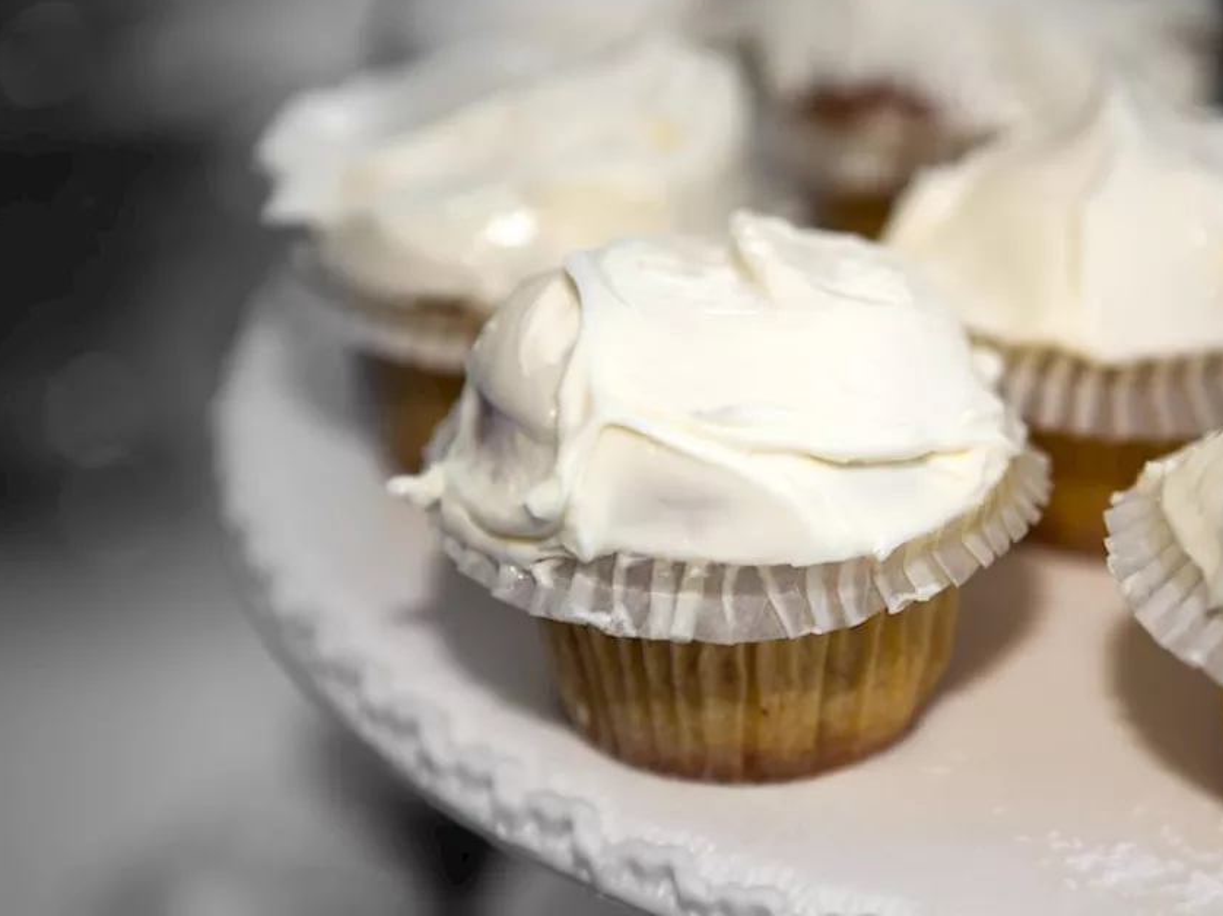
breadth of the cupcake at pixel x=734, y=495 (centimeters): 6.5
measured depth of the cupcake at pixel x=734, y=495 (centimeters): 30.0
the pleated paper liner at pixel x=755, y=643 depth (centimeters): 31.3
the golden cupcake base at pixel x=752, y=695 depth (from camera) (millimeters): 317
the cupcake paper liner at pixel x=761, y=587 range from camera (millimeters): 304
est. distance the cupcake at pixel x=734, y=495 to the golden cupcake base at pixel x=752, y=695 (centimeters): 2.9
